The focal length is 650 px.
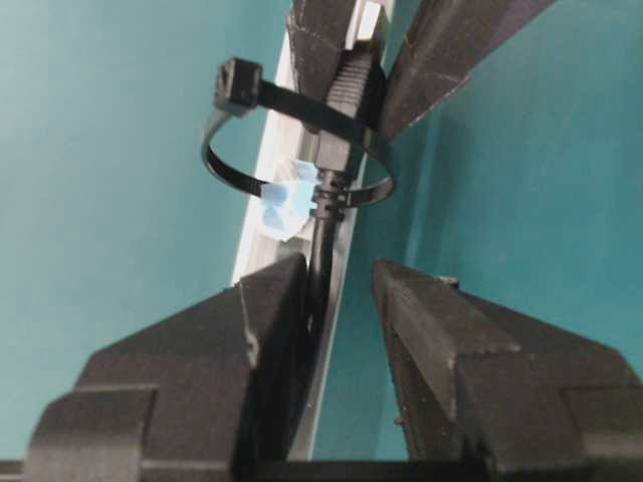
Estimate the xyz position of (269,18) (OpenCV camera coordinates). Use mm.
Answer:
(-16, -76, 213)

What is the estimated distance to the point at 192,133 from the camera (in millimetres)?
203

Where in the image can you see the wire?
(323, 231)

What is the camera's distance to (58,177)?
0.196 metres

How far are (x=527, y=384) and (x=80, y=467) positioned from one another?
49 millimetres

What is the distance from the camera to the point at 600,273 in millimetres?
209

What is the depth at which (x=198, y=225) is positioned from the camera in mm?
198

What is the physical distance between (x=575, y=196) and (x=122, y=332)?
0.149m

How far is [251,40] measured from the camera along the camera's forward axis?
21.1 cm

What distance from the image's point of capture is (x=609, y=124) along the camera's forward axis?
0.720ft

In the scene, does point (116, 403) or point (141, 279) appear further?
point (141, 279)

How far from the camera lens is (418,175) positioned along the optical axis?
0.208 metres

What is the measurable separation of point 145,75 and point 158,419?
159mm

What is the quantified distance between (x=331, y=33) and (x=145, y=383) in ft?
0.287

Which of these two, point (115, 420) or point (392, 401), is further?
point (392, 401)

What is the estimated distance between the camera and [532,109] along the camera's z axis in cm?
21.7

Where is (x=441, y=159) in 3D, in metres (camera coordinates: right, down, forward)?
(0.040, -0.029, 0.210)
